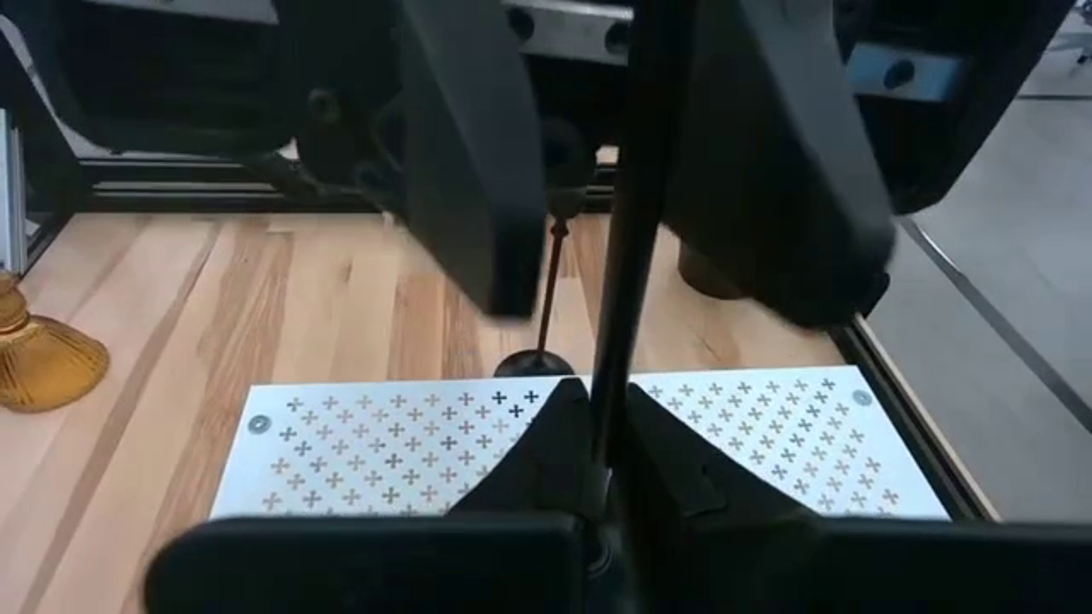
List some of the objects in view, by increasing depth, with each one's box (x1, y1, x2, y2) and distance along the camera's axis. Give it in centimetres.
- white perforated plate: [212, 367, 947, 518]; 27.4 cm
- black stand: [495, 206, 577, 377]; 46.1 cm

